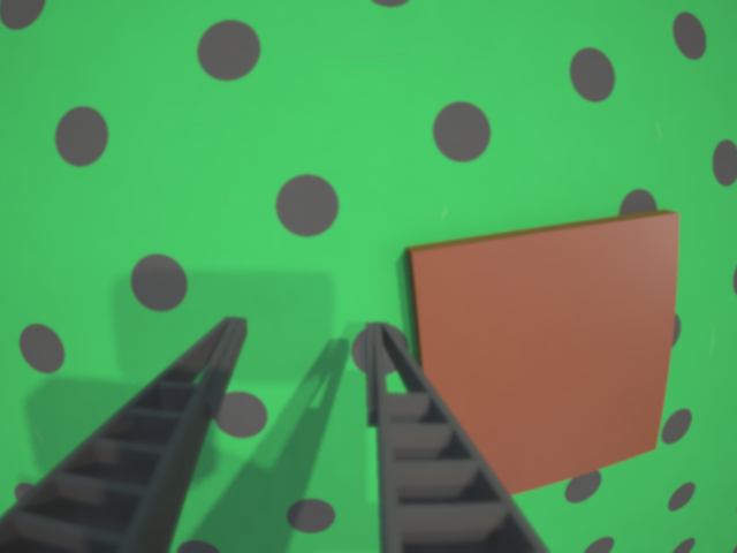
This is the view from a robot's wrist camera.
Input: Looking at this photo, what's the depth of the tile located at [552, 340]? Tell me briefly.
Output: Maybe 138 mm.
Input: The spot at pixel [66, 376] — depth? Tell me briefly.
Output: The depth is 129 mm.
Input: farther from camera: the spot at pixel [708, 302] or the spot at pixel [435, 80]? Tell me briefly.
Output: I'd go with the spot at pixel [708, 302].
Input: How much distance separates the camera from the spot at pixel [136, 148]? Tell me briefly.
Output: Depth: 116 mm.
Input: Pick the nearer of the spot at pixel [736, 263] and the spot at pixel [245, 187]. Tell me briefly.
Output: The spot at pixel [245, 187] is the nearer one.
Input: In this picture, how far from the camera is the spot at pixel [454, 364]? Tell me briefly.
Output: 135 mm, roughly.
